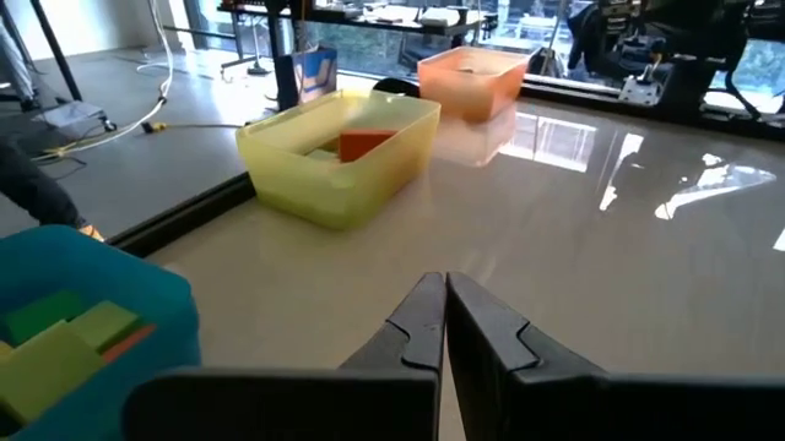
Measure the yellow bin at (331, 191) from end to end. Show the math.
Physical size ≈ 19.5 cm
Edges: (257, 193), (437, 122)
Size in pixels = √((437 - 257)² + (193 - 122)²) = 193 px
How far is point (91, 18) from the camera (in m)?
3.600
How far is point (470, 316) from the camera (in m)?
0.077
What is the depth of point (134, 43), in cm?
394.1
